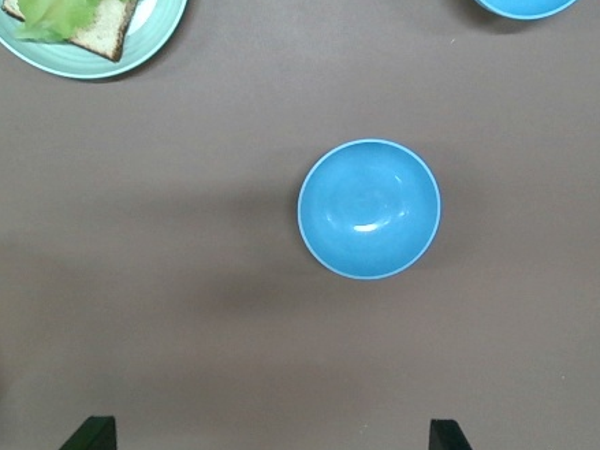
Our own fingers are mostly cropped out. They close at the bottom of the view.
The TCP must translate sideways to align with the blue bowl at [368, 209], by 7 centimetres right.
The estimated depth of the blue bowl at [368, 209] from the camera is 54 centimetres.
From the hand camera's perspective, the blue bowl at [368, 209] is offset from the gripper centerline by 5 centimetres up.
